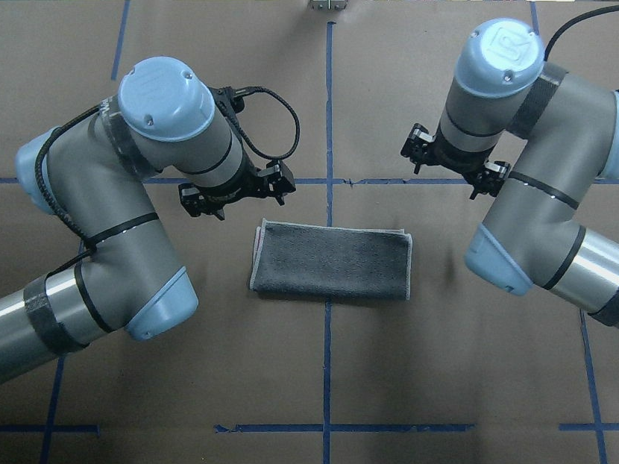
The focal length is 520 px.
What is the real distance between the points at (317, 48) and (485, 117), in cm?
54.6
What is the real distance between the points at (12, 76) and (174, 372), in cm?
65.1
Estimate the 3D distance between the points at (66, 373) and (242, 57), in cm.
62.6
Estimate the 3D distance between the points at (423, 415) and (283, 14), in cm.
78.5
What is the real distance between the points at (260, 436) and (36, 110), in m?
0.700
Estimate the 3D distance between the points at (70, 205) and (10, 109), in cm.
59.6
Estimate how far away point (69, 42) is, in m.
0.992
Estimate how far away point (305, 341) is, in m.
0.797
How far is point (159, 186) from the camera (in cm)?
89.2
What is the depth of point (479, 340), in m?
0.802
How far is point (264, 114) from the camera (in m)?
0.940
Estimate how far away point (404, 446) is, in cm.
74.9
